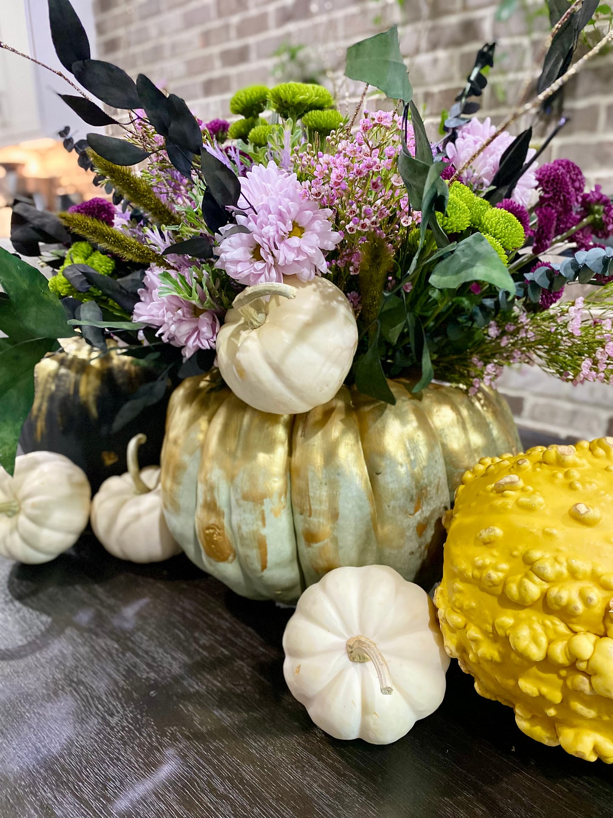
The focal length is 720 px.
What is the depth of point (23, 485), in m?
0.565
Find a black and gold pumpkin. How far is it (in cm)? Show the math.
Location: (92, 410)
Opposite edges: (38, 364), (155, 464)
Size in the image = √((155 - 38)² + (464 - 364)²) = 154 px
Actual size ≈ 13.3 cm
Depth = focal length × actual size / size in the image = 720 × 13.3 / 154 = 62.2 cm
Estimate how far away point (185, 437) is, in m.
0.489
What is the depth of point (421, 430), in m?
0.455
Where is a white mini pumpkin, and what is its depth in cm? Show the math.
Location: (365, 654)
Opposite edges: (345, 568), (386, 744)
Size in the image = √((386 - 345)² + (744 - 568)²) = 181 px
Actual size ≈ 10.1 cm
Depth = focal length × actual size / size in the image = 720 × 10.1 / 181 = 40.2 cm
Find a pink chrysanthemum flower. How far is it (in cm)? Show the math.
Location: (277, 231)
Opposite edges: (265, 280), (288, 174)
Size in the image = √((288 - 265)² + (280 - 174)²) = 108 px
Actual size ≈ 6.0 cm
Depth = focal length × actual size / size in the image = 720 × 6.0 / 108 = 40.0 cm
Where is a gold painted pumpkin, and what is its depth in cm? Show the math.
Location: (319, 482)
Opposite edges: (164, 504), (515, 450)
Size in the image = √((515 - 164)² + (504 - 450)²) = 355 px
Actual size ≈ 22.5 cm
Depth = focal length × actual size / size in the image = 720 × 22.5 / 355 = 45.6 cm
